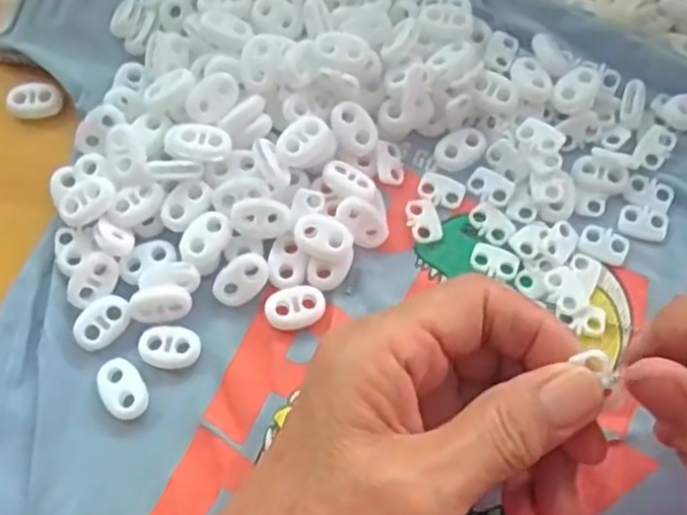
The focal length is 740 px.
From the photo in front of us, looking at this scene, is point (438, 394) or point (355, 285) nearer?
point (438, 394)

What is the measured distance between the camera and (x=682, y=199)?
0.295 m

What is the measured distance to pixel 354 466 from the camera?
7.61 inches

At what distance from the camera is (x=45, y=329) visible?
27.4cm

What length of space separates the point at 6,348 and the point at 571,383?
200mm

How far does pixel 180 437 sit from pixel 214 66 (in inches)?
5.67

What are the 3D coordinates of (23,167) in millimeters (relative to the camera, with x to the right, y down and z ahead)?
(-132, -37, 304)

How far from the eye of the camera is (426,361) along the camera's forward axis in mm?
214

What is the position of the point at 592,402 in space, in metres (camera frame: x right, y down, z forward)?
(0.070, 0.041, 0.207)

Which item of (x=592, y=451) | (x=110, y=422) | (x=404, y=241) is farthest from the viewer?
(x=404, y=241)

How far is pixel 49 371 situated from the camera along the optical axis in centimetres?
26.9

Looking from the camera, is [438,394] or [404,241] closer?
[438,394]

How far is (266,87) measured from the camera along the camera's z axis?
0.954 feet

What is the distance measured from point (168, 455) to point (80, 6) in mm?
196

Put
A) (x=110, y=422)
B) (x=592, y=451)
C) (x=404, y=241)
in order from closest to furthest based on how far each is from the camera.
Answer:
(x=592, y=451) → (x=110, y=422) → (x=404, y=241)

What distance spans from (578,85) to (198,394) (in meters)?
0.193

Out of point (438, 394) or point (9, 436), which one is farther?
point (9, 436)

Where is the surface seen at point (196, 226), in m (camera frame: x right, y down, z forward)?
(-0.056, -0.012, 0.279)

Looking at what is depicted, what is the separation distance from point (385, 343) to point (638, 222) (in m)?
0.140

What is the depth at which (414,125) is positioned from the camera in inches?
11.87

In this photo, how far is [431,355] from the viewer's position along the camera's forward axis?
21.5 centimetres

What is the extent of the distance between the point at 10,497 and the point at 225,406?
0.079 meters

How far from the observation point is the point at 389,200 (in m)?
0.297
